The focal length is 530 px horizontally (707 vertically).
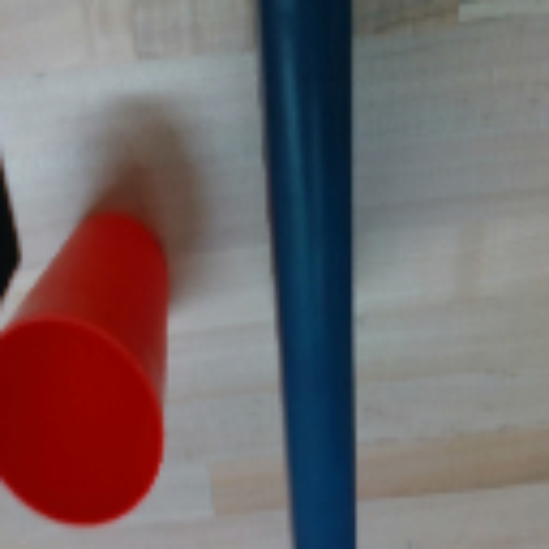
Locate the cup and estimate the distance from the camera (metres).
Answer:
(87, 375), 0.263 metres

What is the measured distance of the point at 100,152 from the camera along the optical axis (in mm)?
256

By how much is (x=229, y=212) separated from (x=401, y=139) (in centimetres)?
8.9

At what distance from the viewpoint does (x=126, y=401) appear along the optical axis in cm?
25.0

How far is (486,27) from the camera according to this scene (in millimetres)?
242

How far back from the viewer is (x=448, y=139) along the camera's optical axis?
261 mm

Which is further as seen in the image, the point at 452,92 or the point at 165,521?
the point at 165,521

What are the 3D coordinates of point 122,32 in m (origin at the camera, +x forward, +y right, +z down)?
(0.236, -0.068, -0.080)

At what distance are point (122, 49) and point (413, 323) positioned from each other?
0.19 metres

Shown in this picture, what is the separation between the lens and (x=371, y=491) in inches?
13.66

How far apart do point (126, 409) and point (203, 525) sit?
13.1 cm

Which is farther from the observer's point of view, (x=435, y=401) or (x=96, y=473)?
(x=435, y=401)

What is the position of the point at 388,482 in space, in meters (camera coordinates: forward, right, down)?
(0.346, 0.073, 0.102)

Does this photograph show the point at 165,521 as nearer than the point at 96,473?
No

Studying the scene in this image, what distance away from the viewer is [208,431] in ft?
1.06

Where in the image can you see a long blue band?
(306,259)

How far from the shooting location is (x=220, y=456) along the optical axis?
0.33 metres

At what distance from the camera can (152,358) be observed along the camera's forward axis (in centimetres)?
21.3

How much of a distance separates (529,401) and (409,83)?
0.563 ft
